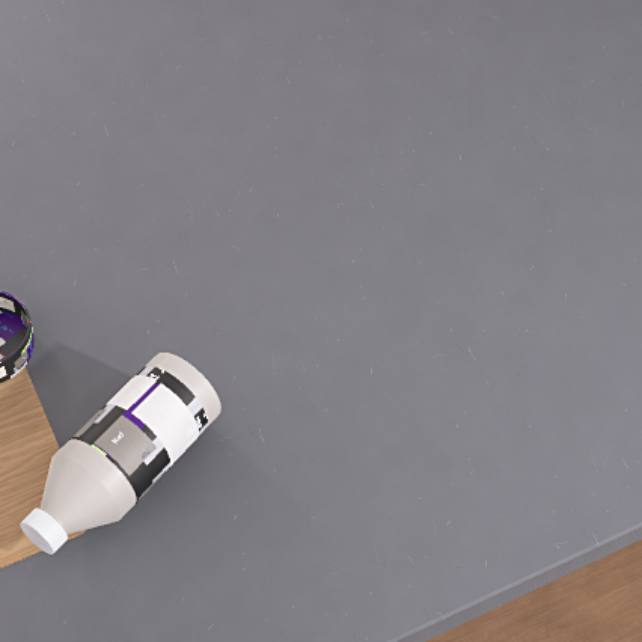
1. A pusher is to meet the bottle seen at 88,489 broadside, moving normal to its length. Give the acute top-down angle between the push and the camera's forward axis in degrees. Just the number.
54
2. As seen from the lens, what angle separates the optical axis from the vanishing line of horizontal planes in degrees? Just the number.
52
